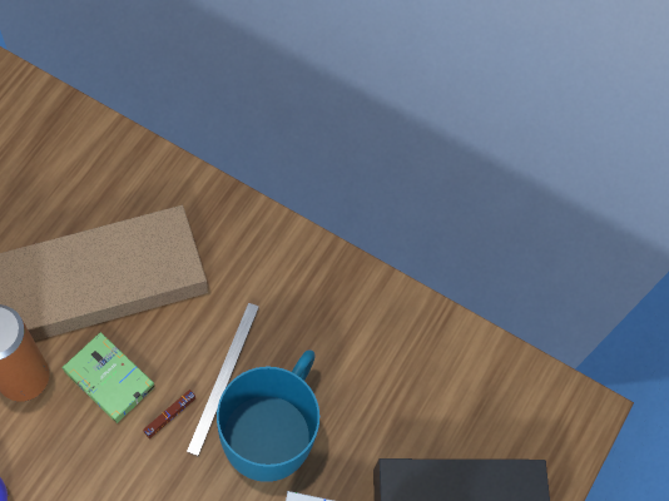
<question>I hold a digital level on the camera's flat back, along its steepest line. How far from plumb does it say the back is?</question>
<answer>65°</answer>
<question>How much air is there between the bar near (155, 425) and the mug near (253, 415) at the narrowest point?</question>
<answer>0.036 m</answer>
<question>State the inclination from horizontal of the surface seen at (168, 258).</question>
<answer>0°</answer>
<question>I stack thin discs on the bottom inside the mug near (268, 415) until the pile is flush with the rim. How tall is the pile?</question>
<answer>0.077 m</answer>
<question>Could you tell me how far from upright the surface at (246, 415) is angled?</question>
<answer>90°</answer>
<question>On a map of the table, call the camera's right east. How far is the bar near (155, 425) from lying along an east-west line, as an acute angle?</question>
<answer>44°</answer>
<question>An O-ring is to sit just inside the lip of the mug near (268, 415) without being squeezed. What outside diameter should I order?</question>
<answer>0.090 m</answer>
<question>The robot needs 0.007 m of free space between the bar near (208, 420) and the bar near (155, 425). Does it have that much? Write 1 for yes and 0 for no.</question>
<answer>1</answer>
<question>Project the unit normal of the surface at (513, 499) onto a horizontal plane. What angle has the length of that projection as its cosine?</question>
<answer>90°</answer>
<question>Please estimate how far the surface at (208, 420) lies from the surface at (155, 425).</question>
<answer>0.051 m</answer>
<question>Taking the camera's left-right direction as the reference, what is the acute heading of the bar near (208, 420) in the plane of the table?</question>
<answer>71°</answer>
